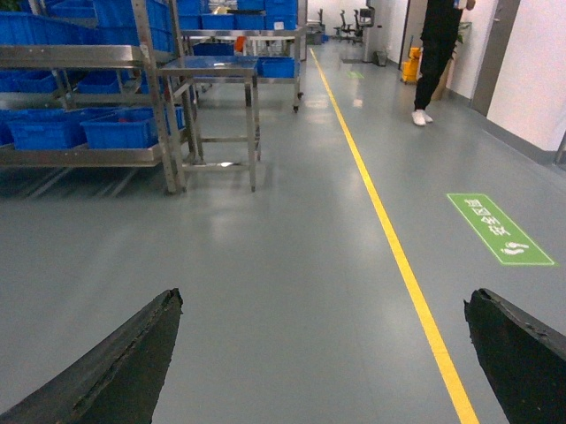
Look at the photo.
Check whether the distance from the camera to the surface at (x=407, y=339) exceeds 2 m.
No.
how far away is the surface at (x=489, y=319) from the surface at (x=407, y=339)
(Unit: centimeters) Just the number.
138.0
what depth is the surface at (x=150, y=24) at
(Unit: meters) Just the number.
2.174
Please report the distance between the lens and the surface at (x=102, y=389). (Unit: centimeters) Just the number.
6.4
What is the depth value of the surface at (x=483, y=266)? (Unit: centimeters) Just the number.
172.5
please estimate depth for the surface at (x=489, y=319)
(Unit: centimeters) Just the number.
9.0
